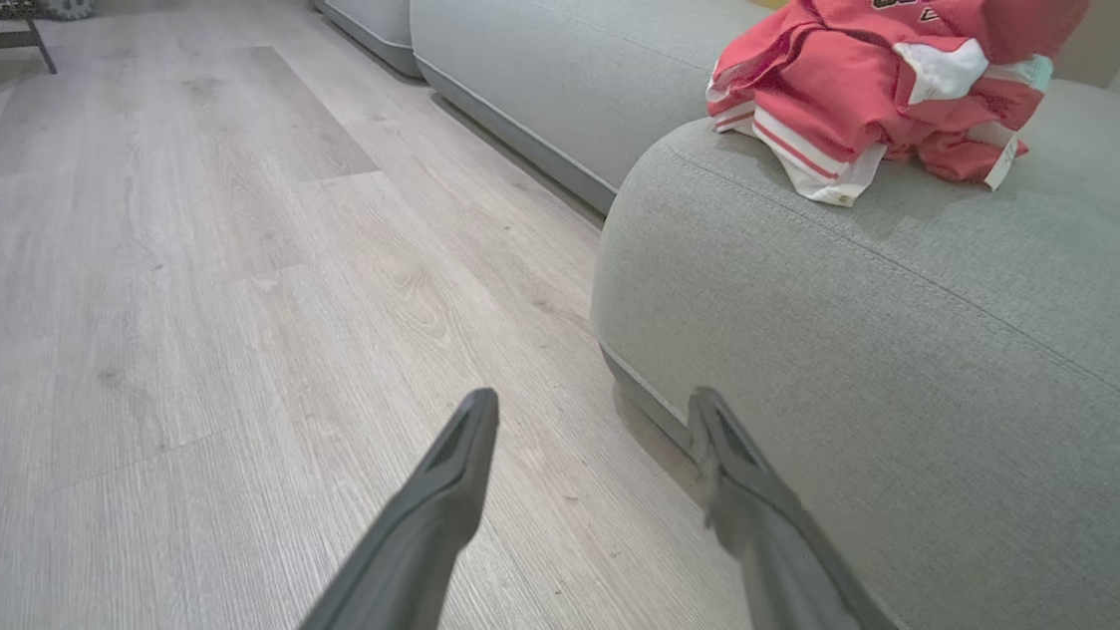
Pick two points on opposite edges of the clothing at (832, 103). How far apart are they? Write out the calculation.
Physical size ≈ 24.9 cm
Endpoints: (706, 103), (1039, 103)
Size in the image = 1039 − 706 = 333 px
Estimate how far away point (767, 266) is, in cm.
36.5
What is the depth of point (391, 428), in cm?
58.5
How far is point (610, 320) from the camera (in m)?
0.531
